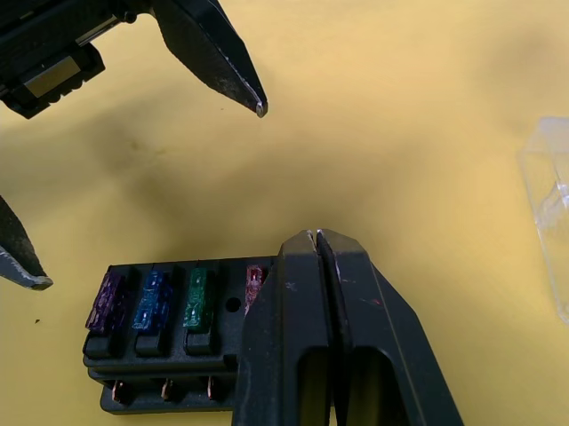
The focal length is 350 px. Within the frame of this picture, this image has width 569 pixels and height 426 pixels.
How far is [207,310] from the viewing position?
0.364 feet

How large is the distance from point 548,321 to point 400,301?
0.098 m

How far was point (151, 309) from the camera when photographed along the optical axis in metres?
0.110

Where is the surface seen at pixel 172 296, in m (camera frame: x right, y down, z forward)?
(-0.038, 0.030, 0.118)

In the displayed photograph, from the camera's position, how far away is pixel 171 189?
17.9 centimetres

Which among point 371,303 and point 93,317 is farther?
point 93,317

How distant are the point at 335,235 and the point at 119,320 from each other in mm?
76

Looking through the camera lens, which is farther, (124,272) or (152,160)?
(152,160)

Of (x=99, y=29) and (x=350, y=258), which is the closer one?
(x=350, y=258)

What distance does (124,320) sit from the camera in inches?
4.54

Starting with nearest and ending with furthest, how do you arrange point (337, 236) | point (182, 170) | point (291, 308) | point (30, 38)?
point (291, 308)
point (337, 236)
point (30, 38)
point (182, 170)

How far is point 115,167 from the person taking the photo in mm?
192

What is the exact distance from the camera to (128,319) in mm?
115

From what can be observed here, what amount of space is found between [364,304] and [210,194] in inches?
4.88

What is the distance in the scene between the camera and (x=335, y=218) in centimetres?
16.0

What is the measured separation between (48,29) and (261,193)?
0.104 m

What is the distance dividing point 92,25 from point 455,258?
17.0 cm

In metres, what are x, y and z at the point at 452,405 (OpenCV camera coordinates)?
(0.026, 0.030, 0.053)

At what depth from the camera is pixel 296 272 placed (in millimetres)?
70

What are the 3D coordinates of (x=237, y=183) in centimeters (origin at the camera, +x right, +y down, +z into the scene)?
(-2.3, -1.3, 17.8)

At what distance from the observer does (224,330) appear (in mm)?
109

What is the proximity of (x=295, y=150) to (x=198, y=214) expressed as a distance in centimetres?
6.1

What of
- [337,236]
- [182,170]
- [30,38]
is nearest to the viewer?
[337,236]
